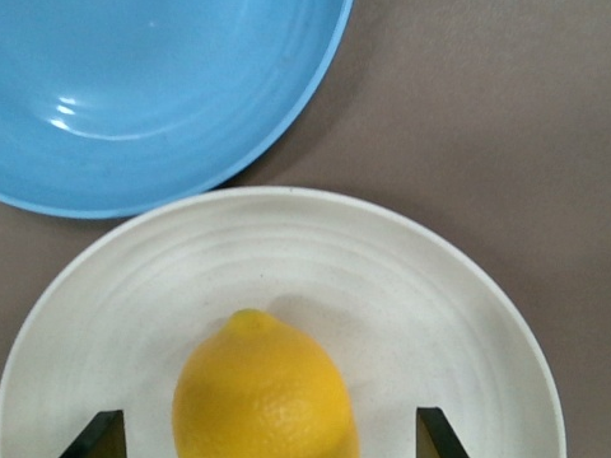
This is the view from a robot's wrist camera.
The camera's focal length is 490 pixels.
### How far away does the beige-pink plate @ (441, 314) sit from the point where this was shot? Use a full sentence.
Along the camera's viewing axis, the beige-pink plate @ (441, 314) is 19.2 centimetres out.

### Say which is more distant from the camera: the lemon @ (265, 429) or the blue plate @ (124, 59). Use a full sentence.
Between the lemon @ (265, 429) and the blue plate @ (124, 59), the more distant from the lens is the blue plate.

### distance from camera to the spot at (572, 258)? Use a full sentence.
The spot at (572, 258) lies at roughly 20.2 centimetres from the camera.

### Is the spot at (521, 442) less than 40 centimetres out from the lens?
yep

